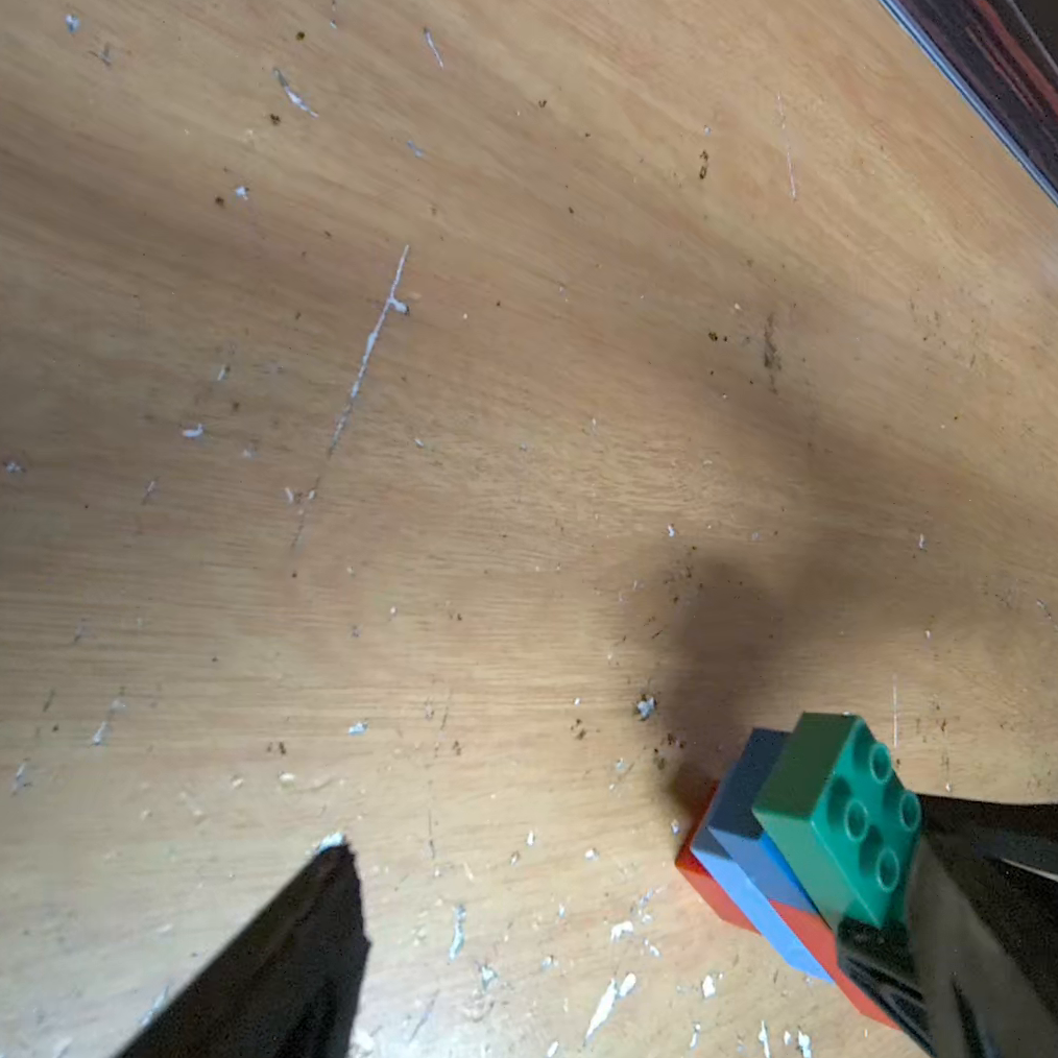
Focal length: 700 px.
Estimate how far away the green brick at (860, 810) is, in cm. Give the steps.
Actual size ≈ 3.5 cm
Edges: (785, 859), (901, 784)
Apparent size = √((901 - 785)² + (859 - 784)²) = 138 px
Depth = focal length · actual size / apparent size = 700 · 3.5 / 138 = 17.8 cm
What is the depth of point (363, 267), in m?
0.19
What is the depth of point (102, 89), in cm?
15.6
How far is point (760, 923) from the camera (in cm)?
21.7
